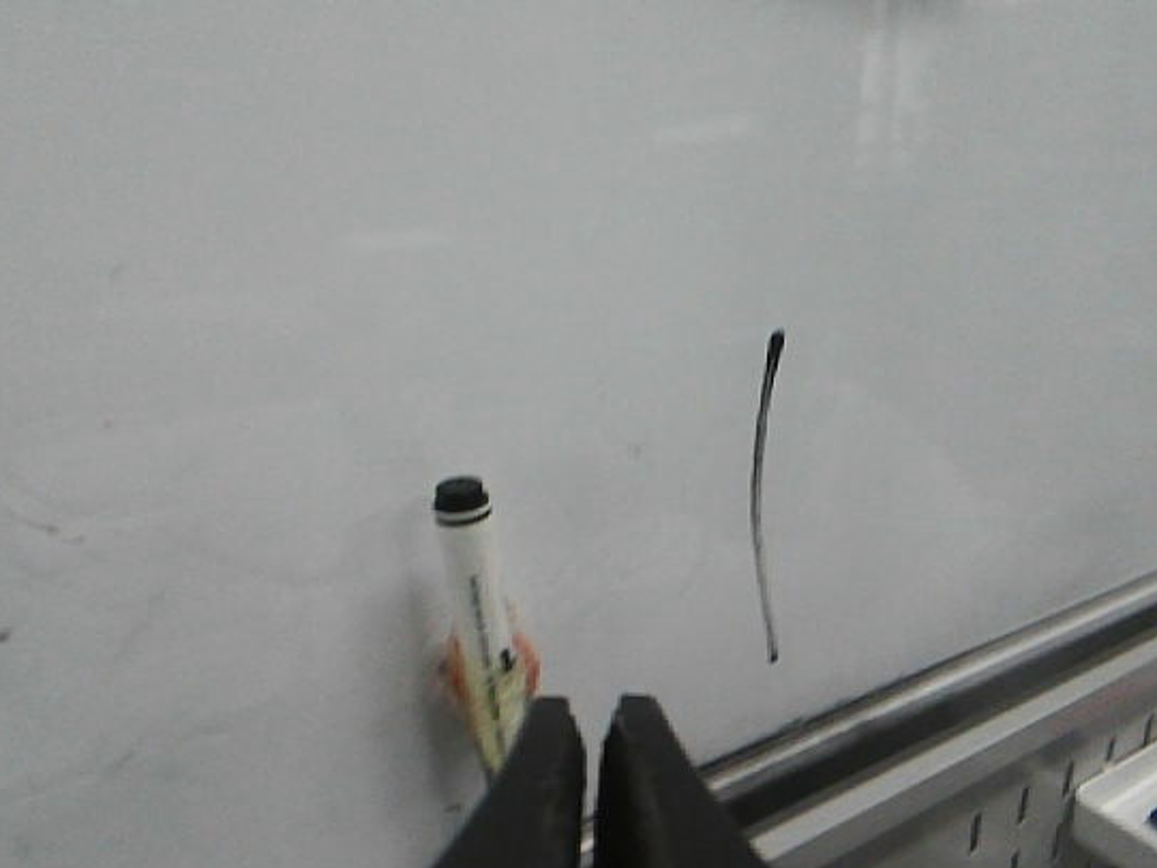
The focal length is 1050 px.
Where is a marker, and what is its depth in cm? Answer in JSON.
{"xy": [491, 676], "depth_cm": 28.4}
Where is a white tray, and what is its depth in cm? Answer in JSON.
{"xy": [1115, 804], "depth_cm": 58.3}
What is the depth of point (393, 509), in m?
0.280
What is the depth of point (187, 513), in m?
0.252
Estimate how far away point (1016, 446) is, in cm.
43.3
